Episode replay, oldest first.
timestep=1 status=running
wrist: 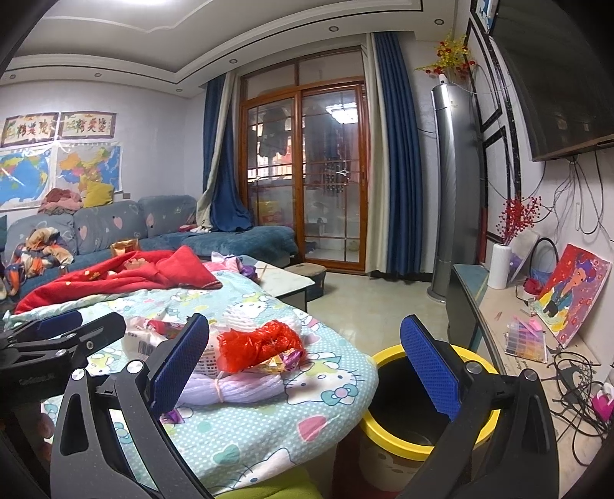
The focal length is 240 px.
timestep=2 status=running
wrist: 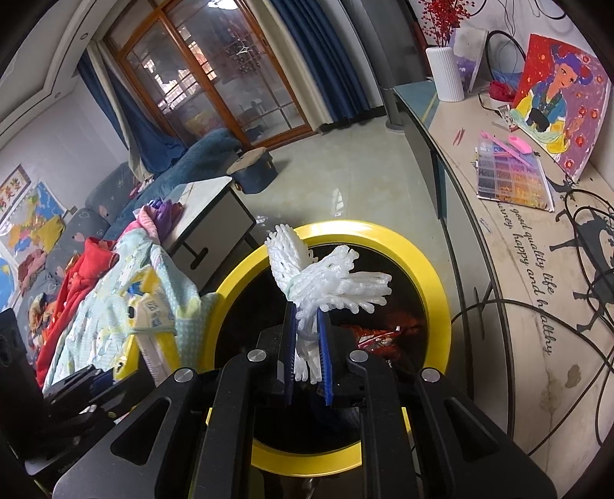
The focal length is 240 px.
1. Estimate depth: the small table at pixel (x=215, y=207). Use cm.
86.9
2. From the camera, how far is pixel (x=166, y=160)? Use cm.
206.9
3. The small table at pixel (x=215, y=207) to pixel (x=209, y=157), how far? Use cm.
125.9
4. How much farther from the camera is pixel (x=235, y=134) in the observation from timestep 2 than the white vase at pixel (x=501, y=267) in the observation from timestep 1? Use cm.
145.5
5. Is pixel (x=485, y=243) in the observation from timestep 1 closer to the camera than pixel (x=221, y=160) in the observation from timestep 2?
yes
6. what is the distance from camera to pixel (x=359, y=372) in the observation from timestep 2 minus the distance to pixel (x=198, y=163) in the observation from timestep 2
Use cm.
-162.8
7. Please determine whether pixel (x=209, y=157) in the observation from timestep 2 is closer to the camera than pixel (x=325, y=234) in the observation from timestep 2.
no
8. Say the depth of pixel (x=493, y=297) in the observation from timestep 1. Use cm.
71.3
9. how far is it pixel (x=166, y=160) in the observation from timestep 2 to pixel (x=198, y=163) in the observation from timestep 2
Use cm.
75.5
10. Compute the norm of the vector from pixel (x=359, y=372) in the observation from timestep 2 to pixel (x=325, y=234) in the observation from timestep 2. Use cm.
21.1
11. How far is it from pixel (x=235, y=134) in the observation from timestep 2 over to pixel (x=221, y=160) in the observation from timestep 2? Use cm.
48.0
